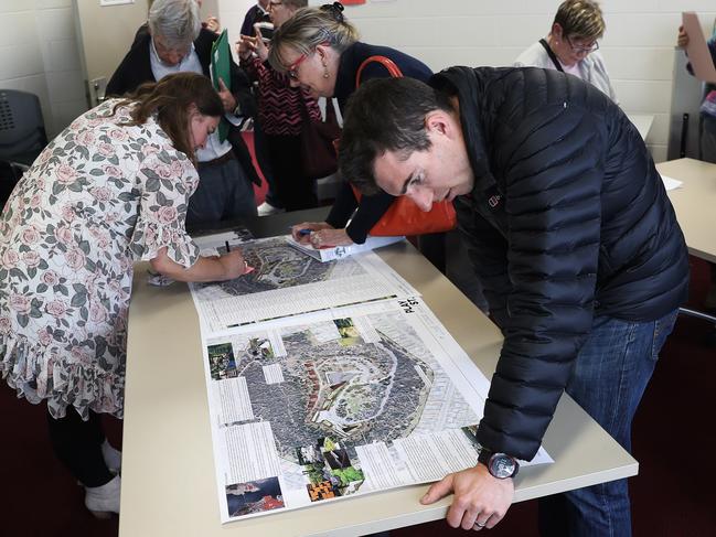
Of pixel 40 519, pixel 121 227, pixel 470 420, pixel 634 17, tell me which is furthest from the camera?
pixel 634 17

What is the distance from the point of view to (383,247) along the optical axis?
202 centimetres

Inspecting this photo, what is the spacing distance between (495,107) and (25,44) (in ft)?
12.1

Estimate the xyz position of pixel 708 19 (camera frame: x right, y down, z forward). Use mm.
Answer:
(1835, -1304, 3949)

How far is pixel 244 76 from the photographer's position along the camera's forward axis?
2.88 metres

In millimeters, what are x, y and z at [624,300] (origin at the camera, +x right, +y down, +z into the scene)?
(468, 56, 1324)

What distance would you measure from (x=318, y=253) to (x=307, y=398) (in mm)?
683

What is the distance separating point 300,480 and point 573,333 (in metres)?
0.46

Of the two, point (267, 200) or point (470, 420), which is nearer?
point (470, 420)

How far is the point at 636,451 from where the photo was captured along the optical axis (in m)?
2.42

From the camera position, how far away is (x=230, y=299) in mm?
1760

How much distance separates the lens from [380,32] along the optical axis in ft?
14.5

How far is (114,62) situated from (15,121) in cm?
61

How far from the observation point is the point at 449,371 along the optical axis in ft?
4.55

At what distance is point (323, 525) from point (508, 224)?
0.54 meters

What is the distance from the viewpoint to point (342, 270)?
6.18 ft

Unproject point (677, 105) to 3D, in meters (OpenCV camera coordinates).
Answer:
(1.73, -0.89, 4.09)

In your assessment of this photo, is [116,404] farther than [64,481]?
No

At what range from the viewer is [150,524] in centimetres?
107

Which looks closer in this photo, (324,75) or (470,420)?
(470,420)

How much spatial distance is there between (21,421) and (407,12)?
3.01 metres

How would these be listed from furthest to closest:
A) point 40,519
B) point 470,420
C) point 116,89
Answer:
point 116,89 → point 40,519 → point 470,420

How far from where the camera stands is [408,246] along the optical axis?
6.61 feet
